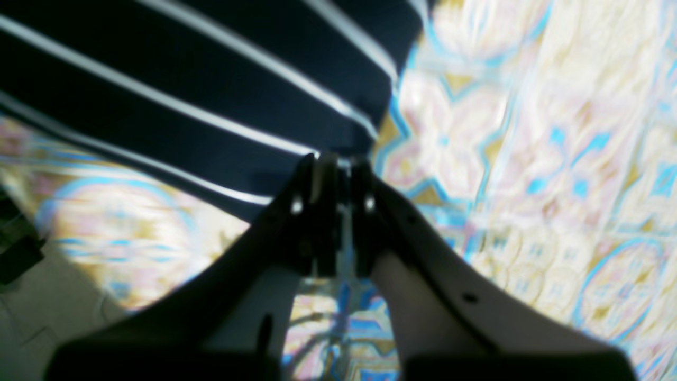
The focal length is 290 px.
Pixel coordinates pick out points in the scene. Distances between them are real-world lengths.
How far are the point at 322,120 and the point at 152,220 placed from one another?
11.6 cm

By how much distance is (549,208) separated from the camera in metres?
0.198

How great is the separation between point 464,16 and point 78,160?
0.229 m

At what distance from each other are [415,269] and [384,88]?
0.126 metres

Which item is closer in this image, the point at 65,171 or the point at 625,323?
the point at 65,171

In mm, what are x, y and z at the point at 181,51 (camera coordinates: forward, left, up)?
(150, 82, 73)

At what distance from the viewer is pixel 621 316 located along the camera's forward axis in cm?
22.9

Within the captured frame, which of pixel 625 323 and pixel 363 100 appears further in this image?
pixel 625 323

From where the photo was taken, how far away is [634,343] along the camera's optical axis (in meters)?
0.238

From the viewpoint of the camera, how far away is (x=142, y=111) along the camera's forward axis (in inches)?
6.07

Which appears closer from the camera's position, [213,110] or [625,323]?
[213,110]

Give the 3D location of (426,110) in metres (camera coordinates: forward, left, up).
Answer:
(0.172, -0.051, 0.048)

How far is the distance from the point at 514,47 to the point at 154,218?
235mm

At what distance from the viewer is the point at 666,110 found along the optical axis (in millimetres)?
193

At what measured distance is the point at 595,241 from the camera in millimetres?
209

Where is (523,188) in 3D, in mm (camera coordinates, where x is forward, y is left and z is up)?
(192, -122, 2)

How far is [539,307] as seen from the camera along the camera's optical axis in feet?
0.708

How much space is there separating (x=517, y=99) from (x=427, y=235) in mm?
149

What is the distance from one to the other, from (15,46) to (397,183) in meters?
0.212

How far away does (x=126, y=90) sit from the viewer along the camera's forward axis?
151 millimetres

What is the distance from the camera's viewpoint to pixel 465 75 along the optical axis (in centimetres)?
17.0
